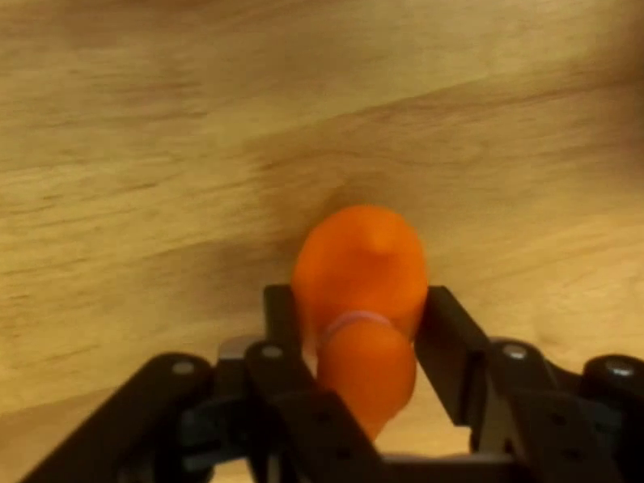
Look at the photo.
> Depth order question: does the spot at pixel (158, 158) come after the spot at pixel (524, 457) going away from the camera? True or false?
true
> Hey, which is nearer the camera, the spot at pixel (569, 80) or the spot at pixel (5, 39)?
the spot at pixel (5, 39)
> Which of the two, the spot at pixel (366, 138) or the spot at pixel (21, 50), is further from the camera?
the spot at pixel (366, 138)
> Not the pixel distance, the real one: how far is the spot at pixel (366, 138) from the spot at pixel (524, 457)? Use cm.
11.6 centimetres
